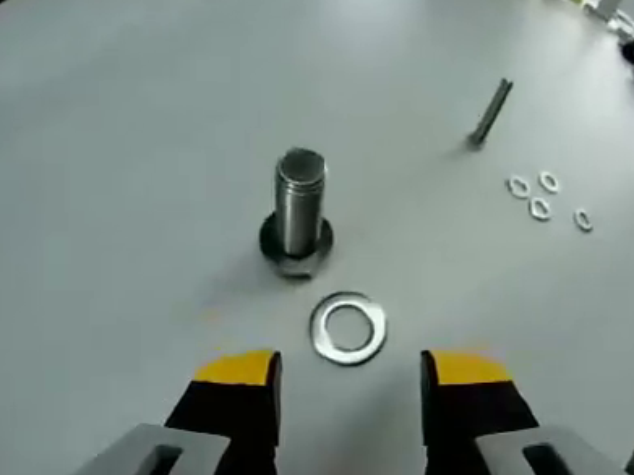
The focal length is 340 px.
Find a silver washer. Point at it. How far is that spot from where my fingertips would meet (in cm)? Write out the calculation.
Where the fingertips would meet: pixel (339, 334), depth ≈ 12.4 cm
Silver washer: pixel (336, 300), depth ≈ 16.0 cm
Forward = object depth - fingertip depth = 16.0 - 12.4 = 3.6 cm
Right of the fingertips ≈ -0.2 cm
Down from the fingertips ≈ -0.3 cm
Total distance = sqrt(forward^2 + right^2 + down^2) = sqrt(3.6^2 + (-0.2)^2 + (-0.3)^2) = 3.6 cm
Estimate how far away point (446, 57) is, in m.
0.318
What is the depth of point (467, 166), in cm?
22.8
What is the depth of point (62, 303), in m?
0.130
